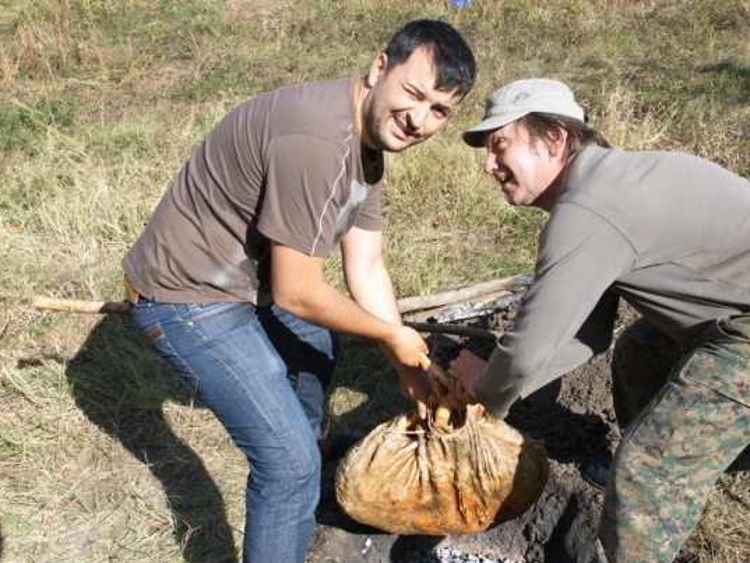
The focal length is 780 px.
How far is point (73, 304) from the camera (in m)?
2.990
